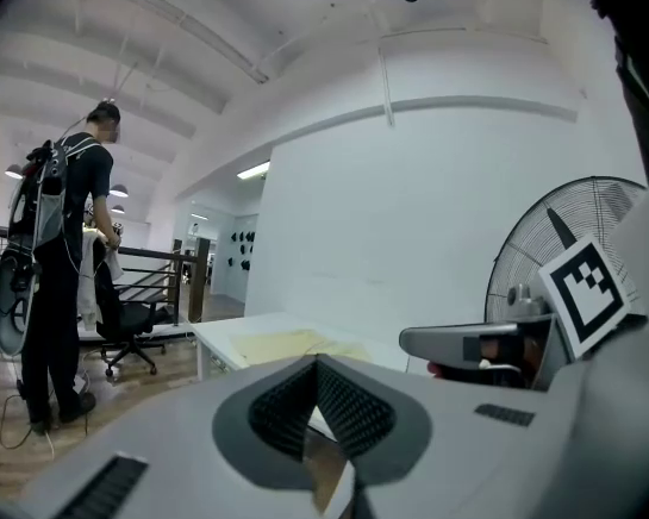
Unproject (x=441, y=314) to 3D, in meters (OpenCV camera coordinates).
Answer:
(0.534, 0.245, 0.719)

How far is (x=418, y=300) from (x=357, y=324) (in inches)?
12.98

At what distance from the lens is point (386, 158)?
3.125 ft

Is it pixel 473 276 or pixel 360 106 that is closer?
pixel 473 276

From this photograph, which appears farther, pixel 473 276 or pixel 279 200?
pixel 279 200

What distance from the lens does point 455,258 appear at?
72.5cm

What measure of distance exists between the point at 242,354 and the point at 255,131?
2093 millimetres

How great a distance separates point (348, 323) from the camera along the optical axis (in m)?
0.929

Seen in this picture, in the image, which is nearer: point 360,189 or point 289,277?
point 360,189

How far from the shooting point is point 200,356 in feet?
2.158

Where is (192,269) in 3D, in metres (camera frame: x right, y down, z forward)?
(-1.789, 0.118, 2.073)

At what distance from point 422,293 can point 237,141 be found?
95.37 inches

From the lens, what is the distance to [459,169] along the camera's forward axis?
2.460 ft

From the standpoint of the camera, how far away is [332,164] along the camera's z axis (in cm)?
113.2

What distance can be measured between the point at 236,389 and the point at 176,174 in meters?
5.178

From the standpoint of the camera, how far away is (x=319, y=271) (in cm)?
106.6

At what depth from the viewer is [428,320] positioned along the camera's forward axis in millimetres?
743

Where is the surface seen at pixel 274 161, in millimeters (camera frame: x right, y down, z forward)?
(-433, -881, 1457)

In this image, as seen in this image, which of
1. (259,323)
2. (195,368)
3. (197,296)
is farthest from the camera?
(197,296)

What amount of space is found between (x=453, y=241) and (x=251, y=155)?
6.341ft

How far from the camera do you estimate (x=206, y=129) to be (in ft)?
8.867

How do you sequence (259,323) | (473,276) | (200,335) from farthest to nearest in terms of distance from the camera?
(259,323) → (473,276) → (200,335)

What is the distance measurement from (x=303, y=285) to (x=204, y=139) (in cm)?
352.9
